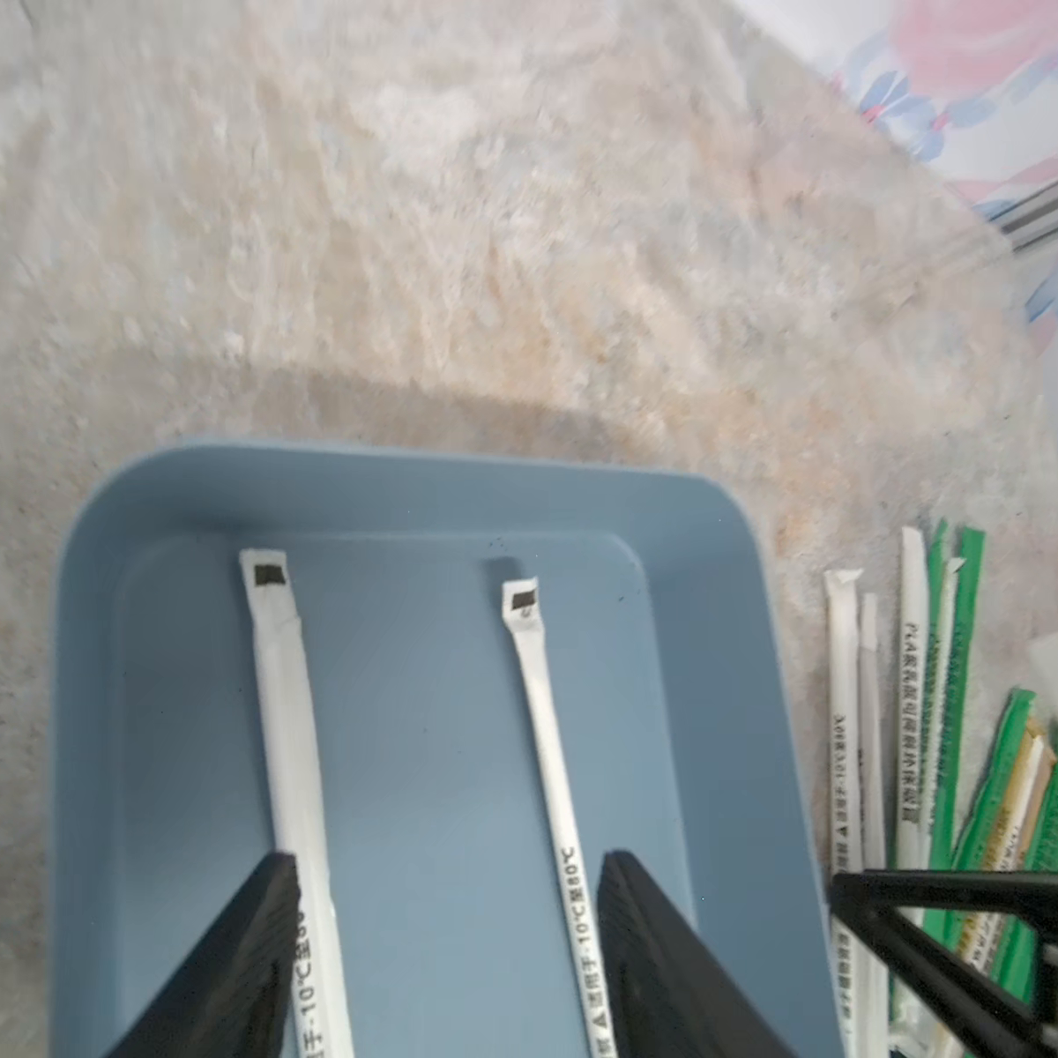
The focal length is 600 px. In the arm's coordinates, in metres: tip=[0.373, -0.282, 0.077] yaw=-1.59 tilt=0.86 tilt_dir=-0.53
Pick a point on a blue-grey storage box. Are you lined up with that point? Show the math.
Blue-grey storage box: at (416, 713)
Going straight down, the gripper lands at: (346, 819)
Offset right in the image ≈ 0.017 m
Offset up in the image ≈ 0.022 m
Image right, in the arm's axes = (cos(yaw), sin(yaw)) = (cos(-1.59), sin(-1.59)) = (-0.019, -1.000)
Image up, in the arm's axes = (-sin(yaw), cos(yaw)) = (1.000, -0.019)
Move = offset right × image right + offset up × image up = 0.017 × (-0.019, -1.000) + 0.022 × (1.000, -0.019) = (0.022, -0.017) m
New position = tip + move = (0.373, -0.282) + (0.022, -0.017) = (0.395, -0.299) m
Distance to move = √(0.022² + (-0.017)²) = 0.028 m
Lined up (within 0.02 m)? 0.028 ≥ 0.02, so no
